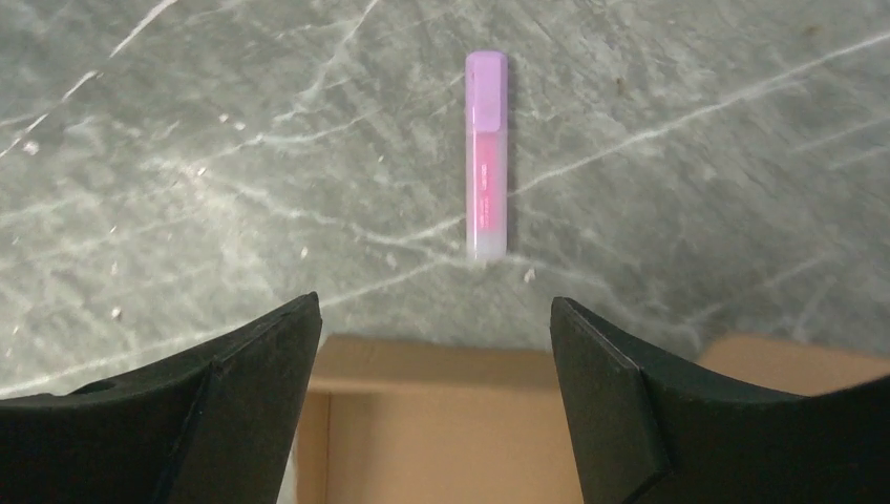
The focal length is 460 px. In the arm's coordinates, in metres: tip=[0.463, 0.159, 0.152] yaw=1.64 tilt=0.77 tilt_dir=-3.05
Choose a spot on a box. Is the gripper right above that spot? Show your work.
Box: at (433, 427)
Spot straight below the gripper: (449, 257)
Offset right in the picture ≈ -0.010 m
Offset up in the picture ≈ -0.113 m
Picture right, in the arm's axes = (cos(yaw), sin(yaw)) = (cos(1.64), sin(1.64)) = (-0.069, 0.998)
Picture up, in the arm's axes = (-sin(yaw), cos(yaw)) = (-0.998, -0.069)
Move = offset right × picture right + offset up × picture up = -0.010 × (-0.069, 0.998) + (-0.113) × (-0.998, -0.069) = (0.113, -0.002) m
New position = tip + move = (0.463, 0.159) + (0.113, -0.002) = (0.576, 0.157) m
Distance to move = √(0.113² + (-0.002)²) = 0.113 m
Lined up (within 0.02 m)? 0.113 ≥ 0.02, so no
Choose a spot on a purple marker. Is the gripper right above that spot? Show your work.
Purple marker: at (486, 62)
Spot straight below the gripper: (449, 257)
Offset right in the picture ≈ 0.021 m
Offset up in the picture ≈ 0.110 m
Picture right, in the arm's axes = (cos(yaw), sin(yaw)) = (cos(1.64), sin(1.64)) = (-0.069, 0.998)
Picture up, in the arm's axes = (-sin(yaw), cos(yaw)) = (-0.998, -0.069)
Move = offset right × picture right + offset up × picture up = 0.021 × (-0.069, 0.998) + 0.110 × (-0.998, -0.069) = (-0.111, 0.013) m
New position = tip + move = (0.463, 0.159) + (-0.111, 0.013) = (0.352, 0.172) m
Distance to move = √((-0.111)² + 0.013²) = 0.112 m
Lined up (within 0.02 m)? 0.112 ≥ 0.02, so no
